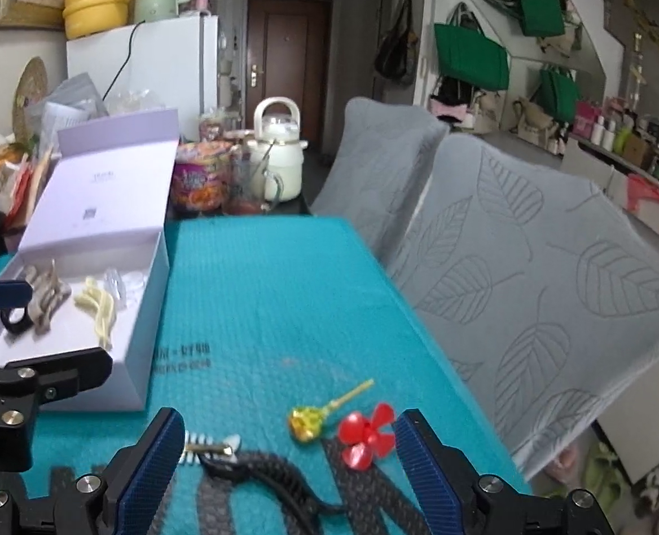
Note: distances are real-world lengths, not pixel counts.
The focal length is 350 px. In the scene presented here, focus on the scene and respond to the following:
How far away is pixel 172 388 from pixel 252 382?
0.072 metres

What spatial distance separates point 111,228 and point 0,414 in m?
0.373

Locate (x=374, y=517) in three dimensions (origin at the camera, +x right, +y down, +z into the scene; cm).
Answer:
(3.7, 17.0, 19.4)

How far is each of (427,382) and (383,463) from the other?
9.5 cm

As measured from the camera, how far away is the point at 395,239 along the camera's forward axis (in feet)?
2.526

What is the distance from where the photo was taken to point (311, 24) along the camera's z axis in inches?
126.35

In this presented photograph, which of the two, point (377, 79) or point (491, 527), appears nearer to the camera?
point (491, 527)

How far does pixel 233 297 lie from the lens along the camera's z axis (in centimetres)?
38.2

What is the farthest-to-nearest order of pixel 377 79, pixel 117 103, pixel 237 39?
pixel 237 39
pixel 377 79
pixel 117 103

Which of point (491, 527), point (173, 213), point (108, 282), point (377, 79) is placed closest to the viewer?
point (491, 527)

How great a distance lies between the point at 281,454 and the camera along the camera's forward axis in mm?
230

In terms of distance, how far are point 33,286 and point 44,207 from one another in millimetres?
154

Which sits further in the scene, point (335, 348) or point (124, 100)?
point (124, 100)

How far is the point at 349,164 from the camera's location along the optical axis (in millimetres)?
952

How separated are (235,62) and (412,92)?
2237 millimetres

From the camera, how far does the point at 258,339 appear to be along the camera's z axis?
1.080 feet

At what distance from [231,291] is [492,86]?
6.182 ft

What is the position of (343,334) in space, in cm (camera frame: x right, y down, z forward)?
(1.4, 6.8, 34.9)

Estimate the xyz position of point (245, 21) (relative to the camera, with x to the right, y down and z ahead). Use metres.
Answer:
(-0.785, -2.714, 2.995)

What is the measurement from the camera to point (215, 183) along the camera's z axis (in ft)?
1.901

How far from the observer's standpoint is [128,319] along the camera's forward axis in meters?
0.327

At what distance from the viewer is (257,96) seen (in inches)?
139.27

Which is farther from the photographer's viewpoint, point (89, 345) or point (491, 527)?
point (89, 345)
